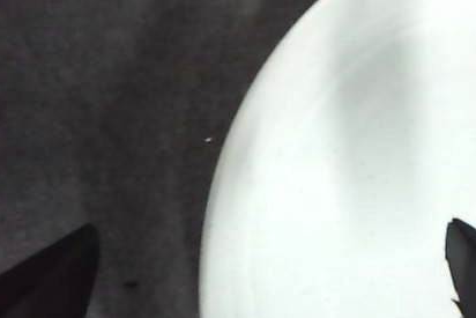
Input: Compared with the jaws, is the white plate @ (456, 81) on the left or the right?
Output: right
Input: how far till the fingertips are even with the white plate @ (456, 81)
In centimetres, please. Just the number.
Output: 6.8
